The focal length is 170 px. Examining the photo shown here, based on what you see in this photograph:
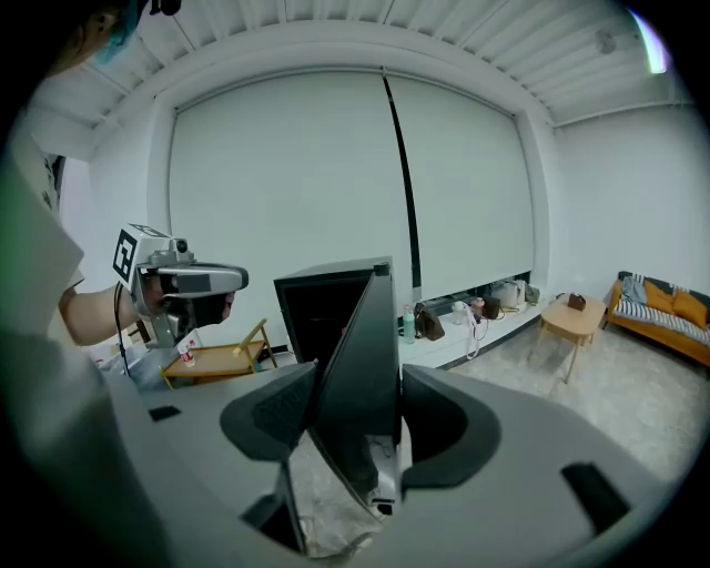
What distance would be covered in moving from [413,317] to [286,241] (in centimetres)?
100.2

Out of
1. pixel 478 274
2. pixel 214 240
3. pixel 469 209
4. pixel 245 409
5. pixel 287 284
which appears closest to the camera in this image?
pixel 245 409

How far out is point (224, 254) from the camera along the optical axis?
95.0cm

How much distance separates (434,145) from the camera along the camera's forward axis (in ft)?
3.422

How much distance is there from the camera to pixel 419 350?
1.112 meters

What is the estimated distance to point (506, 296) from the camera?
1.297 meters

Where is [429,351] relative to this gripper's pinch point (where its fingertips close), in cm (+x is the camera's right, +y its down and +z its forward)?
(52.7, 43.8, 100.0)

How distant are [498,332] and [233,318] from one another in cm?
226.0

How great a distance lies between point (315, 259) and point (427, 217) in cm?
87.0

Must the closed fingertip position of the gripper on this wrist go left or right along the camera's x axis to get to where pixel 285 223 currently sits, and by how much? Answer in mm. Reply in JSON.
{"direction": "left", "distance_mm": 459}

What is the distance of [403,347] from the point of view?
1.149 meters

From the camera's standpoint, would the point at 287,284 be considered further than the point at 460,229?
No

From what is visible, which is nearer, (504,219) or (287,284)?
(287,284)

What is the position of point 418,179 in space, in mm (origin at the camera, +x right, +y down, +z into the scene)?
(449, -769, 1079)

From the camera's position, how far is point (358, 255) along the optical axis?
1.140 metres

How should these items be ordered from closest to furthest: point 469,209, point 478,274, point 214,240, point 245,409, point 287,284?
point 245,409
point 287,284
point 214,240
point 469,209
point 478,274

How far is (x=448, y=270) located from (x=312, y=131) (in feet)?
4.794

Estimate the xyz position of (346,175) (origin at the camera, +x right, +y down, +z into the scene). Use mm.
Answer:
(-75, -719, 1006)

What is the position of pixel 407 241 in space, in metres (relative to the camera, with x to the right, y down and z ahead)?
(0.368, -0.310, 1.190)

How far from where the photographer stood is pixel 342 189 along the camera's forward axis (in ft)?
3.349

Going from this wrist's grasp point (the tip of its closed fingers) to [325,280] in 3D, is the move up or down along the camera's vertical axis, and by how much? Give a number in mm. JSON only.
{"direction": "up", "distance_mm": 62}

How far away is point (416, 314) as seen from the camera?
1.286 m

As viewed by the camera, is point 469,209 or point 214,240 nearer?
point 214,240

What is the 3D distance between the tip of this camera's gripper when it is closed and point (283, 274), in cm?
108.0

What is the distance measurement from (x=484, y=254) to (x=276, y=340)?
1.925m

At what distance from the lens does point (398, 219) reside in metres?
1.139

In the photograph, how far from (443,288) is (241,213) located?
160.4 centimetres
